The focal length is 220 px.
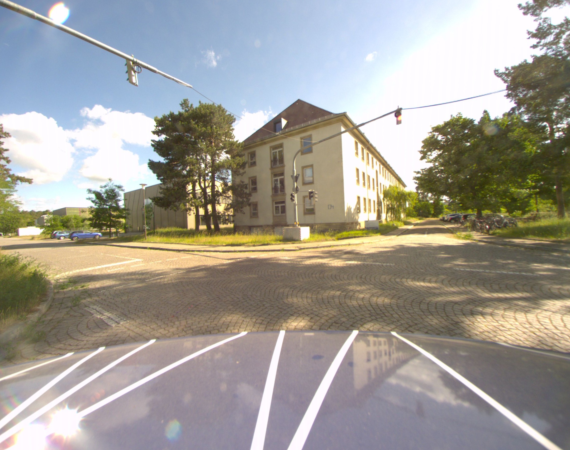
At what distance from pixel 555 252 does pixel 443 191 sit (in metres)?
18.0

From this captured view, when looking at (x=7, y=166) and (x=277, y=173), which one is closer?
(x=277, y=173)

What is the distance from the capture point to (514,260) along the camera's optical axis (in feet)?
24.1

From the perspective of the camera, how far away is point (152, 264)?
9395mm

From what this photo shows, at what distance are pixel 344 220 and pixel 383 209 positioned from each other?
836 inches

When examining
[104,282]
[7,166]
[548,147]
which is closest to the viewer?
[104,282]

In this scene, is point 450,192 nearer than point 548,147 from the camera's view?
No

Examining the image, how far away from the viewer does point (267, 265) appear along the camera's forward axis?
8.14m

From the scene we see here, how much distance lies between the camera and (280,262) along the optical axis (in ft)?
28.4

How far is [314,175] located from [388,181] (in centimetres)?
2878

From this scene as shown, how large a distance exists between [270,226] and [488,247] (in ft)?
69.3

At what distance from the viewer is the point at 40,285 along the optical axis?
5.04 meters

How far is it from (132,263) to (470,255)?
47.0ft

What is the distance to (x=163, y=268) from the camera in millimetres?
8332

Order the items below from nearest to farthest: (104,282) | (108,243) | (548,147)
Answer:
(104,282) → (548,147) → (108,243)

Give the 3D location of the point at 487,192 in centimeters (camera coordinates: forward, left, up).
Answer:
(2297, -2134, 343)

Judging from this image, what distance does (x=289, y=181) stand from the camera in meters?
26.2

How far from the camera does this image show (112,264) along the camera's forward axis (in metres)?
9.89

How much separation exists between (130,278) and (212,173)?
22629 millimetres

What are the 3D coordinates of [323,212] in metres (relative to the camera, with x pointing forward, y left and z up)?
(23.93, -4.24, 1.38)

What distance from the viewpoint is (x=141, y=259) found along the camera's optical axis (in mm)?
10657

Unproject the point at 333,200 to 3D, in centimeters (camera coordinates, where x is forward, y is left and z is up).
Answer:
(2320, -517, 263)

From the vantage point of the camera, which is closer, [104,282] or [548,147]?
[104,282]
